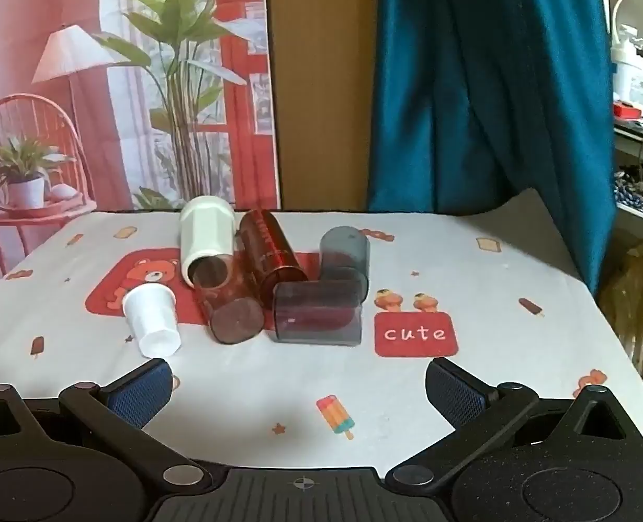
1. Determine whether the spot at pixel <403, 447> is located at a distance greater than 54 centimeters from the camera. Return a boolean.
False
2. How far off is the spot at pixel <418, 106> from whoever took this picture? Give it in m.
0.579 meters.
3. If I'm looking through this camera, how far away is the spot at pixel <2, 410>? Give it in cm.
6.2 centimeters.
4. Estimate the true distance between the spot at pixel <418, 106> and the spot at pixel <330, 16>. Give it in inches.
9.6 inches.
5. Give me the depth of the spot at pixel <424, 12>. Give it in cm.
48.9 centimeters.
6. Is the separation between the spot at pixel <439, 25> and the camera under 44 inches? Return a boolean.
True
